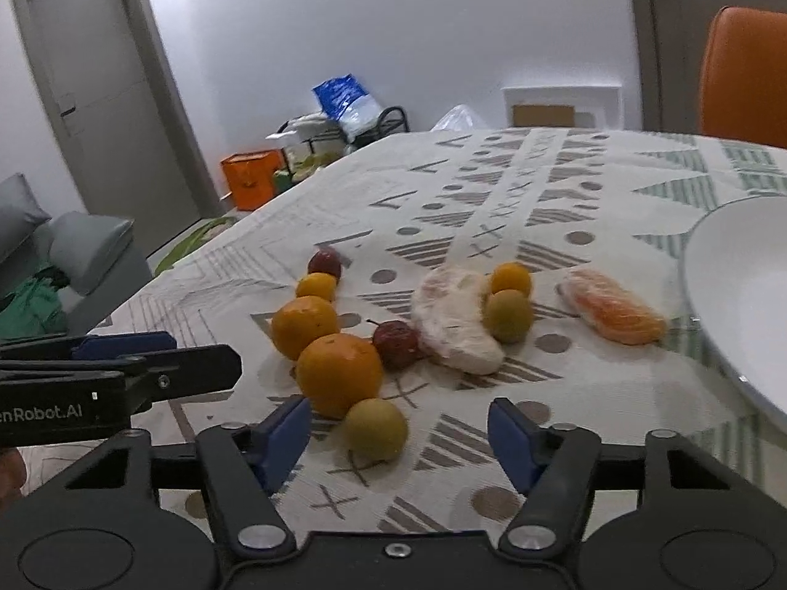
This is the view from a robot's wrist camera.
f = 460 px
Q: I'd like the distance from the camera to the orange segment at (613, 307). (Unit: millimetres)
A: 207 millimetres
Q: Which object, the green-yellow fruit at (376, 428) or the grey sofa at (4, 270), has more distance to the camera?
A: The grey sofa
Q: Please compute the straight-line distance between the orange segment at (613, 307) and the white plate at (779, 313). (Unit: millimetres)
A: 102 millimetres
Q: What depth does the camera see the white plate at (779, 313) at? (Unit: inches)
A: 7.2 inches
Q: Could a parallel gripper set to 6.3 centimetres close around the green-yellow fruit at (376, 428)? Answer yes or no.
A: Yes
